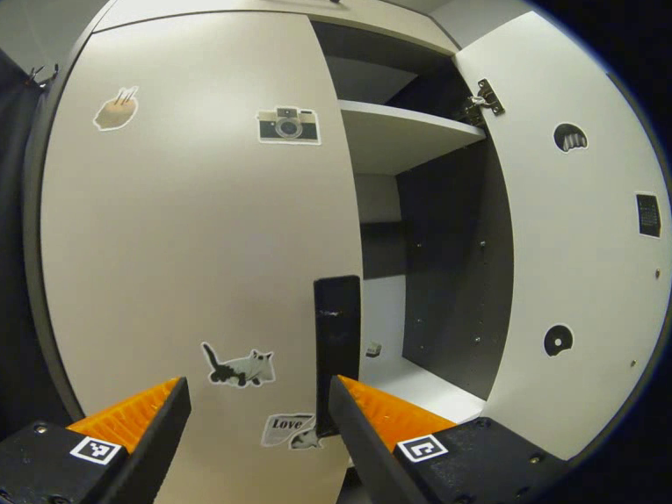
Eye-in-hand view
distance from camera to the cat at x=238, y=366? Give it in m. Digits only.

0.176

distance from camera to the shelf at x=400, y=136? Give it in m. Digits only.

0.325

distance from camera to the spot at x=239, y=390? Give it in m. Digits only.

0.177

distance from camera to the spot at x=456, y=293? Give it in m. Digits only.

0.419

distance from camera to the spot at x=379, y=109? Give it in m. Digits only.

0.263

